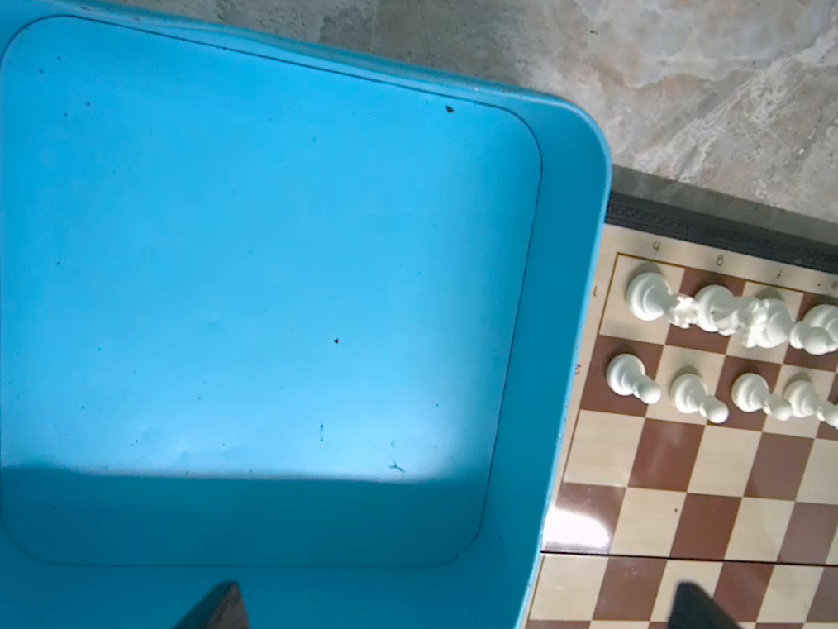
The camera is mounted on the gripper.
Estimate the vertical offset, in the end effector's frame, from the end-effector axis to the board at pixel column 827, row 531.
Down by 13.8 cm
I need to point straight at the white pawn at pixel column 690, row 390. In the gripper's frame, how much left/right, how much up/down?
Right by 10.0 cm, down by 5.2 cm
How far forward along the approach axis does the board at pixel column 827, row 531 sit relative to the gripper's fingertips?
About 13.4 cm
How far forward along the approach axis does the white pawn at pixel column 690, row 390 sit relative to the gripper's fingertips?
About 12.8 cm
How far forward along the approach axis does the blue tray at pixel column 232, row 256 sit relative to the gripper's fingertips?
About 12.4 cm
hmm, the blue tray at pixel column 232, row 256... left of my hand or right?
Left
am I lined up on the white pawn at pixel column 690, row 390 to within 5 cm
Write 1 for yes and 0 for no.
0
